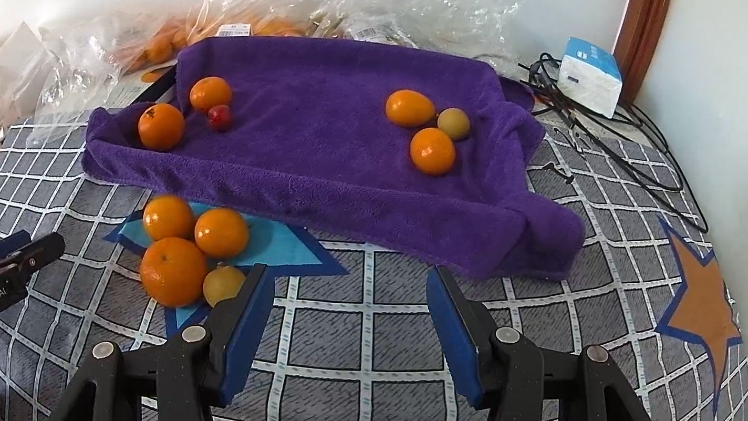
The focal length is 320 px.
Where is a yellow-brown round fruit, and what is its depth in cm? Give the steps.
Pixel: (453, 121)
Endpoints: (441, 112), (468, 134)
Size in pixels = √((468 - 441)² + (134 - 112)²) = 35 px
Actual size ≈ 2.8 cm
Distance = focal length · actual size / size in pixels = 320 · 2.8 / 35 = 25.6 cm
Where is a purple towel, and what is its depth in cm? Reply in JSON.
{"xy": [313, 152], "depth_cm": 24.5}
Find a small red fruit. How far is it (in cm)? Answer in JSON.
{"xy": [219, 116], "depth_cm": 25.0}
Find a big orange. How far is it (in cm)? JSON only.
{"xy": [173, 268], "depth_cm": 15.1}
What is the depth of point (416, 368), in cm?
14.4
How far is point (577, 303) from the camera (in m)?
0.158
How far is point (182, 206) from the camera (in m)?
0.184
